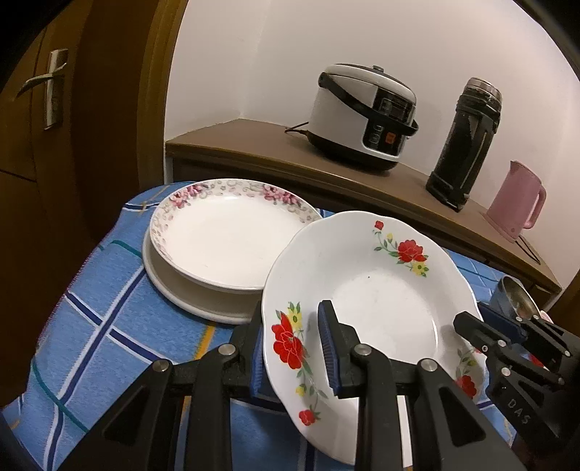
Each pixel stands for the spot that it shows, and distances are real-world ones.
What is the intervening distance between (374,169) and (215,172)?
297 mm

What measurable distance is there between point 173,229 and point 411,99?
0.434 metres

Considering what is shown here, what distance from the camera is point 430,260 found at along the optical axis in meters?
0.158

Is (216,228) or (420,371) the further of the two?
(216,228)

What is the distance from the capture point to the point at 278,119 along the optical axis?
0.613 metres

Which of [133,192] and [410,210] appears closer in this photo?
[133,192]

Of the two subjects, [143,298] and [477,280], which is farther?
[477,280]

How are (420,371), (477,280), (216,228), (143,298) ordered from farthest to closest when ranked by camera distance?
(477,280), (216,228), (143,298), (420,371)

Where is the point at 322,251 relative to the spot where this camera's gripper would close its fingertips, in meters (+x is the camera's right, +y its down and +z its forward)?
(0.020, -0.033, 0.009)

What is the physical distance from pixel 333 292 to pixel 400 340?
0.062 m

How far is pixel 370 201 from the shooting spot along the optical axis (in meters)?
0.335

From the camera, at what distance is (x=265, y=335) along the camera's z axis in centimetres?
9.1

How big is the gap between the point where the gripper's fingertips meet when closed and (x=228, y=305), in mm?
52

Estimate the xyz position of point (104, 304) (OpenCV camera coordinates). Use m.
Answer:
(-0.145, 0.043, 0.123)

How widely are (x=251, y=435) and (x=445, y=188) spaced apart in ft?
1.723

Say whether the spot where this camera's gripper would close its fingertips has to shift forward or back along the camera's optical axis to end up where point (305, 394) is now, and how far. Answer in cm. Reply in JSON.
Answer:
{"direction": "back", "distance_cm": 4.8}

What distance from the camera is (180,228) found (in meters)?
0.201

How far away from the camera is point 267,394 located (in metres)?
0.114

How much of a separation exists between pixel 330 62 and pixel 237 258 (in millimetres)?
651

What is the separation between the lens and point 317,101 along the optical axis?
36.6 cm

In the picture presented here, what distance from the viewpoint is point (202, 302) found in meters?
0.150

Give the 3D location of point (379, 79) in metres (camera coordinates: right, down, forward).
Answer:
(0.146, -0.282, 0.268)

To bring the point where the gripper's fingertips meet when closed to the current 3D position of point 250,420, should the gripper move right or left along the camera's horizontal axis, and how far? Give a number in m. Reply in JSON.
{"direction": "left", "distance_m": 0.024}

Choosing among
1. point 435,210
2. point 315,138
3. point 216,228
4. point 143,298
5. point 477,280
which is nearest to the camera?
point 143,298

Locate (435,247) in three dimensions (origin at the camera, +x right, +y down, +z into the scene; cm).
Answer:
(12.1, -0.2, 15.9)

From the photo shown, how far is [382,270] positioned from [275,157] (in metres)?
0.250

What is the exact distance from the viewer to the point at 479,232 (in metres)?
0.342
